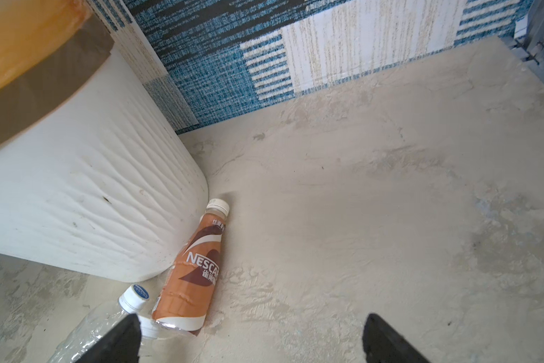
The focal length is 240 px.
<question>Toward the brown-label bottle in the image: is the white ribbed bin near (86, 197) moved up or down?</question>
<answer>down</answer>
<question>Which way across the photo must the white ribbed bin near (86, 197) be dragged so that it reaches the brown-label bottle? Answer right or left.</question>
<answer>right</answer>
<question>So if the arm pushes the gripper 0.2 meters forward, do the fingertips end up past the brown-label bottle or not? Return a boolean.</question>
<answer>true</answer>
